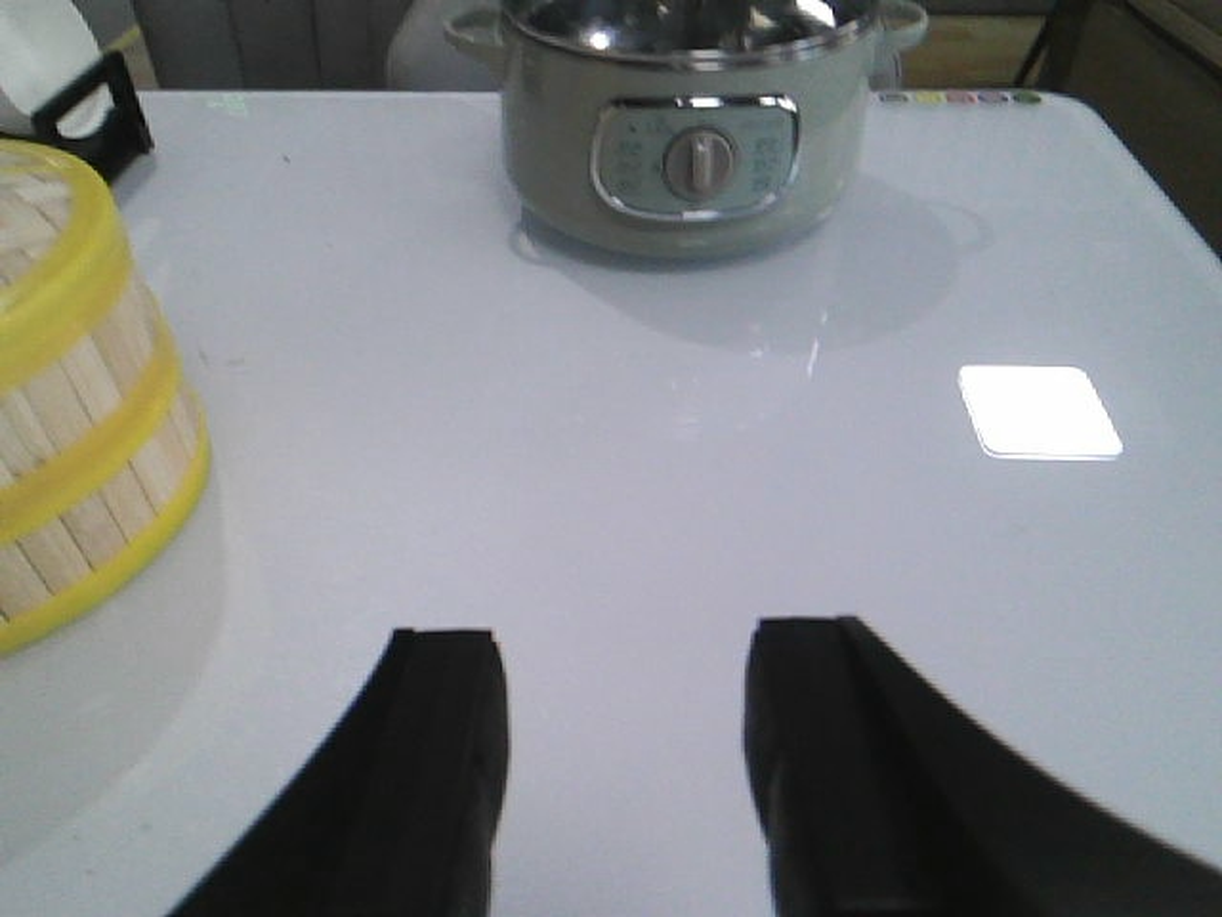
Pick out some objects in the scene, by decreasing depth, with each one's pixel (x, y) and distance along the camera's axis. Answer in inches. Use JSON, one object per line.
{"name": "black plastic stand", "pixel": [125, 136], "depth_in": 28.4}
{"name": "gray electric cooking pot", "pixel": [671, 128], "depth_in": 20.7}
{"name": "yellow bamboo steamer basket", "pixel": [104, 440], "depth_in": 15.4}
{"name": "black plastic stand", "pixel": [873, 795], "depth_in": 3.3}
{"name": "black plastic stand", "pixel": [396, 812], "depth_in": 3.2}

